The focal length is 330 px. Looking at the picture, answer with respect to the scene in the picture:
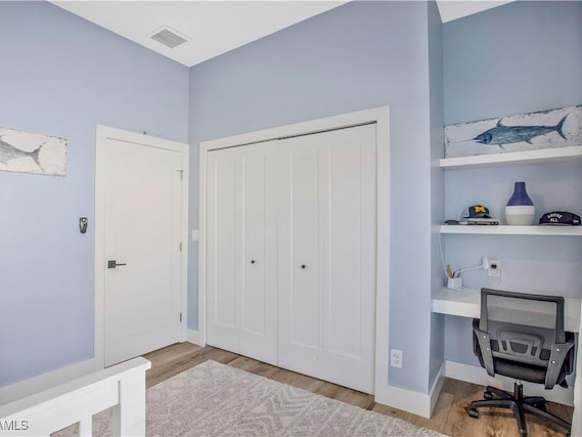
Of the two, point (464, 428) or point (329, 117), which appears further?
point (329, 117)

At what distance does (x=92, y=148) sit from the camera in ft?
9.03

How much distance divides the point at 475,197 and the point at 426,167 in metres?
0.72

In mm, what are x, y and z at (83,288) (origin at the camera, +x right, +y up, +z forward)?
(-1703, -570, 2706)

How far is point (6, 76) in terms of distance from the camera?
2.29 metres

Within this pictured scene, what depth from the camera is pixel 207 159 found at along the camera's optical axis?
11.1 ft

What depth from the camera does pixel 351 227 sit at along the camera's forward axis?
2512mm

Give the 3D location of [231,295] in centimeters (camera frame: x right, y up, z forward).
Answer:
(-57, -74, 321)

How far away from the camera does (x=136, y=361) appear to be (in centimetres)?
101

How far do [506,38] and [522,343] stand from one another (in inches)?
85.3

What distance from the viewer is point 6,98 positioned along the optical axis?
7.52 ft

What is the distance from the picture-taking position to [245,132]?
310 cm

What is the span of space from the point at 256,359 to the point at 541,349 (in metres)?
2.12

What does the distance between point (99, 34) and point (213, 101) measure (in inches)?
42.4

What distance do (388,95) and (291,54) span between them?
98 cm

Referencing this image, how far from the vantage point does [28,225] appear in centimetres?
239

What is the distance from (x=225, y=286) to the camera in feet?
10.7

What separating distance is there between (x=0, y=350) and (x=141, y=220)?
1369 mm

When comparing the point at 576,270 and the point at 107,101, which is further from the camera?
the point at 107,101

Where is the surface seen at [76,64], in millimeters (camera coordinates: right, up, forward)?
(-1729, 1234, 2655)
